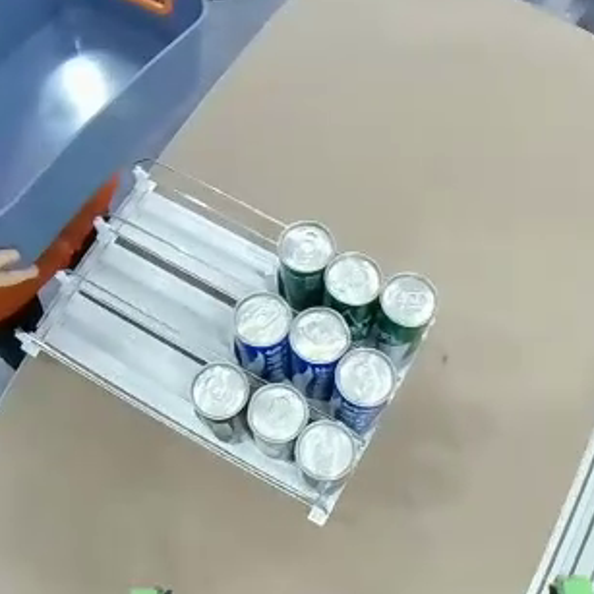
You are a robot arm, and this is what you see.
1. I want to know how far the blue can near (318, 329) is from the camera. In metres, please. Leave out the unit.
0.595
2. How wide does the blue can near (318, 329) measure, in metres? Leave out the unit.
0.044
